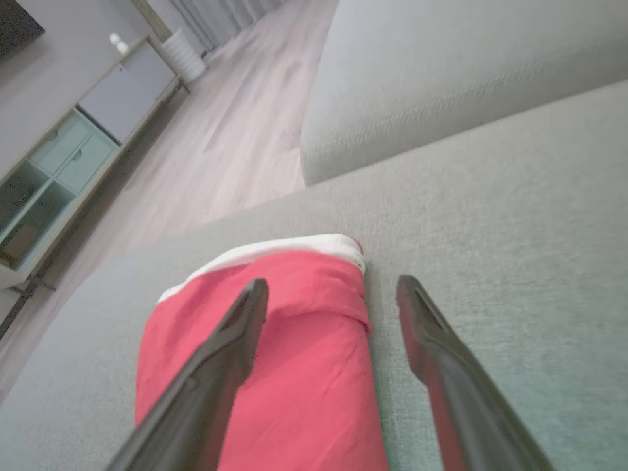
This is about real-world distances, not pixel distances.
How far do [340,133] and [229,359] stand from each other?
0.434m

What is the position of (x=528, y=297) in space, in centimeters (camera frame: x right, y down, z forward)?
(11.2, 3.3, 16.1)

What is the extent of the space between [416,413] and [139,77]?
2923mm

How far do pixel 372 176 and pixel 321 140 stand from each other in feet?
0.663

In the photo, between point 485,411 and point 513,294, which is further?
point 513,294

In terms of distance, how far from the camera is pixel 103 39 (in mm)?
2569

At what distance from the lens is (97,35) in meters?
2.522

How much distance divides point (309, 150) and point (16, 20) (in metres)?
2.660

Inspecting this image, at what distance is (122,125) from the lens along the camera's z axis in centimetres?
224.9

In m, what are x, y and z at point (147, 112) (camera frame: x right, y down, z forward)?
(-1.212, -0.896, 2.456)

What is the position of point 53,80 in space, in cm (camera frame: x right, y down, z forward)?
(-169.5, -100.9, 218.2)

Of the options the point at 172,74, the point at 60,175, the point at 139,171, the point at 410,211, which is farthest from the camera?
the point at 172,74

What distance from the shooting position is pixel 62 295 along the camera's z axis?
1.625 meters

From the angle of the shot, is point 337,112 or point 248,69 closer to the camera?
point 337,112

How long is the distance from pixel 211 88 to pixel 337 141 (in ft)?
8.147

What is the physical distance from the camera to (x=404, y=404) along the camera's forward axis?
0.159m

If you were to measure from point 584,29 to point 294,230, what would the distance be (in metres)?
0.372

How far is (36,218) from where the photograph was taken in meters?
1.821

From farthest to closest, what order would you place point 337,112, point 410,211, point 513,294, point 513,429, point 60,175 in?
point 60,175, point 337,112, point 410,211, point 513,294, point 513,429

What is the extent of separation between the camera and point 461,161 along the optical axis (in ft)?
0.845

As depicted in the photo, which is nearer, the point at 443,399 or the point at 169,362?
the point at 443,399

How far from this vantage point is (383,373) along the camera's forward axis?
17.4 centimetres

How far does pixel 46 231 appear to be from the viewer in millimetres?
1852
